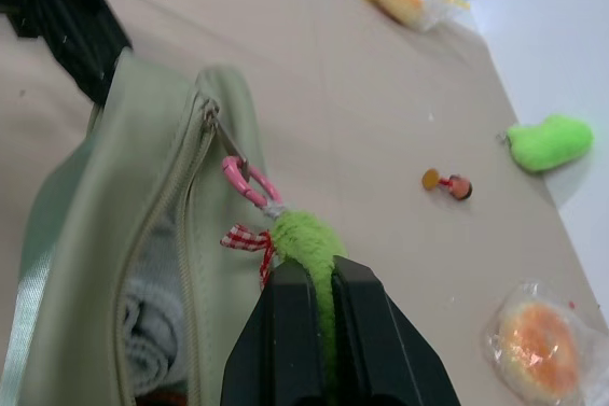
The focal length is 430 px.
For a two-finger grasp, how wide is the lime-green plush keychain at [542, 147], in cm? Format: JSON
Answer:
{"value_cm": 7}
Say how far the pink clip at [231, 163] is from the lime-green plush keychain at [542, 147]. In cm, please. Format: JSON
Answer:
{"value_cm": 62}
Which is more close to camera, the lime-green plush keychain at [542, 147] or the pink clip? Format: JSON
Answer:
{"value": "pink clip"}
